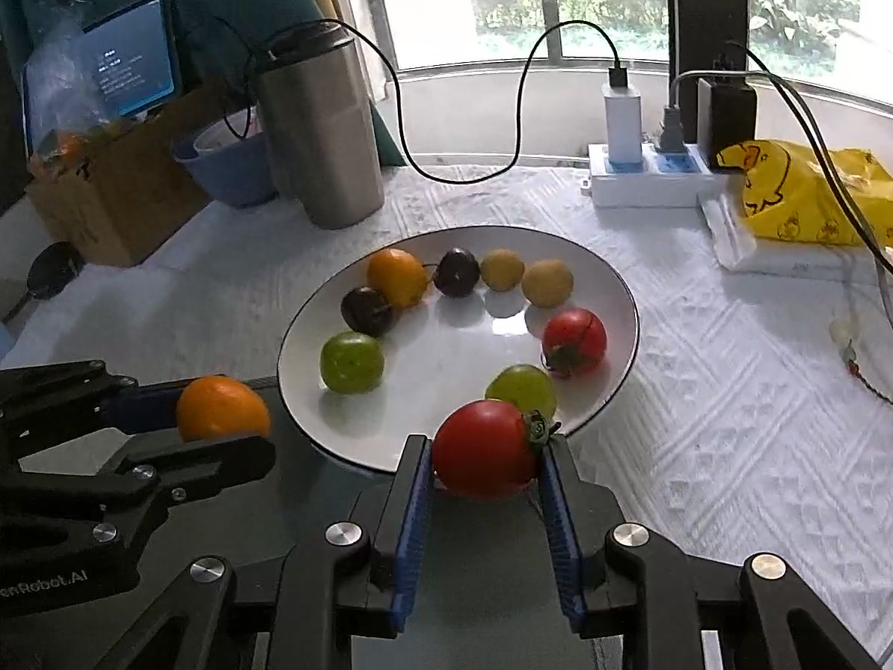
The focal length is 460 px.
Identify the one closer to the camera: the white plate located at (x=446, y=348) or the blue bowl located at (x=235, y=173).
Answer: the white plate
Give the depth of the white cloth located at (x=737, y=440) relative to the camera. Give it in cm. Round it.
Answer: 18 cm
Judging by the image, how wide do you think the red tomato located at (x=575, y=335) is, in cm? Round it.
Answer: 3 cm
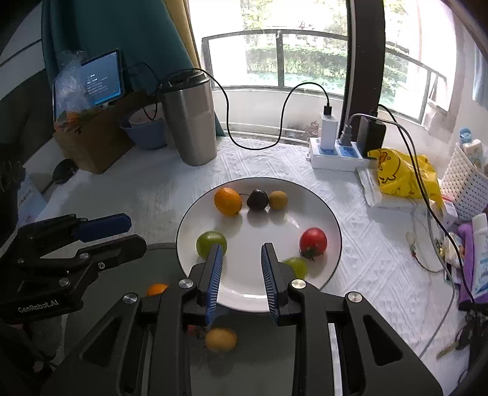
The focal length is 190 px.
Identify the one closer to the camera: the white patterned cloth located at (x=151, y=186) or the dark fruit located at (x=258, y=199).
Answer: the dark fruit
Give the depth of the white plate located at (x=241, y=290) relative to the camera. Give it in cm. Round it.
Answer: 17 cm
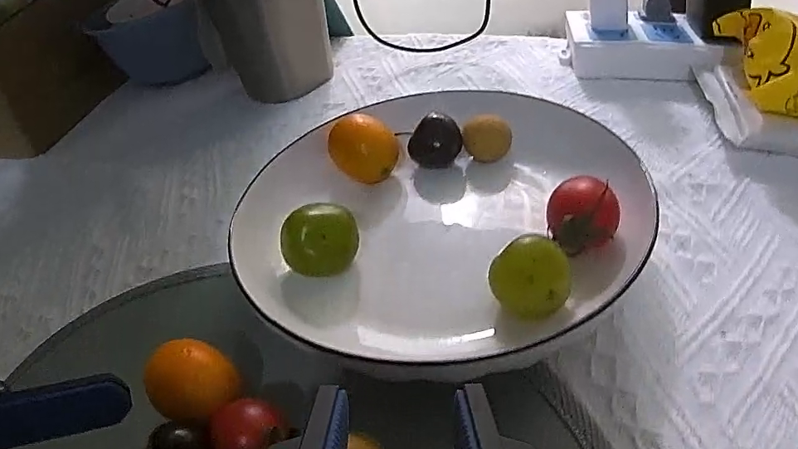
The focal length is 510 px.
Identify the one closer to the camera: the dark fruit located at (x=436, y=140) or the white patterned cloth located at (x=763, y=383).
Answer: the white patterned cloth
Give the depth of the power strip located at (x=648, y=50) relative to the camera. Give it in cm. Round it.
Answer: 29 cm
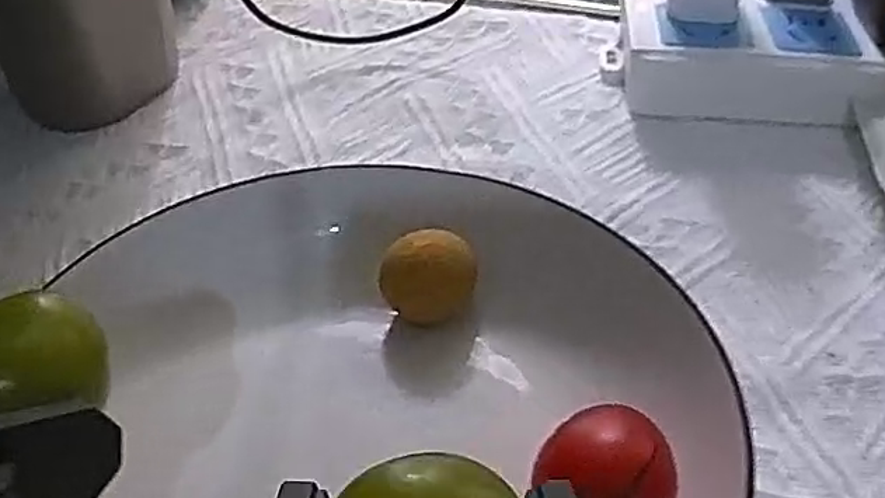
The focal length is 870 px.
Identify the one closer to the camera: the small yellow fruit located at (x=431, y=270) or the red tomato located at (x=617, y=460).
Answer: the red tomato
